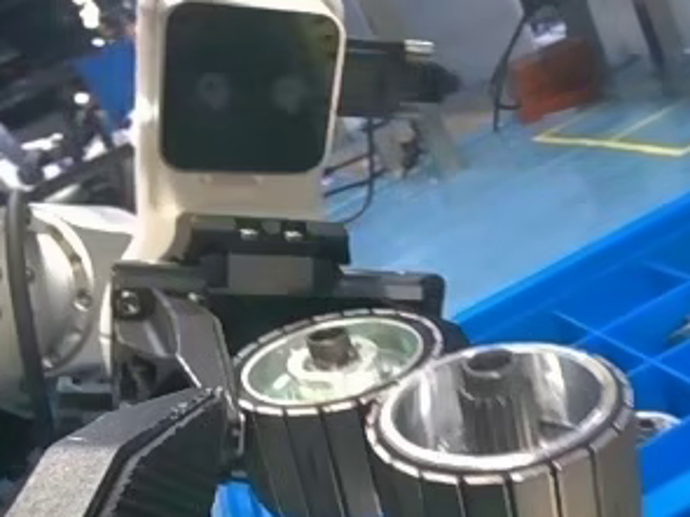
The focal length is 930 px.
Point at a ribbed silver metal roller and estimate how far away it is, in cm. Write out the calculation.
Pixel: (508, 462)
Edge pixels: (380, 484), (636, 469)
Size in the image = sqrt((636 - 380)**2 + (484 - 469)**2) = 256 px
Real size ~ 3.7 cm
Distance from the camera = focal length * real size / size in the image = 930 * 3.7 / 256 = 13.4 cm
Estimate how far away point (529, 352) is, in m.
0.153
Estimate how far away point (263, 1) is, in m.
0.209
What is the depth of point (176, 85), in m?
0.212
